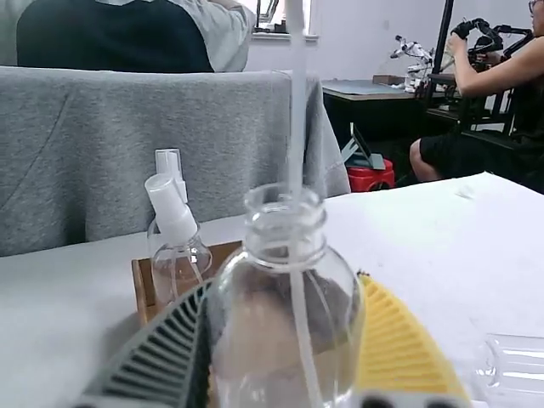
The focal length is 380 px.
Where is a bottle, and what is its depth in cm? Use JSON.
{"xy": [259, 367], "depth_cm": 9.8}
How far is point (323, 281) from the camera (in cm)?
9.8
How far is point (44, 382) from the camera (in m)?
0.328
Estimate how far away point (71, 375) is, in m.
0.335
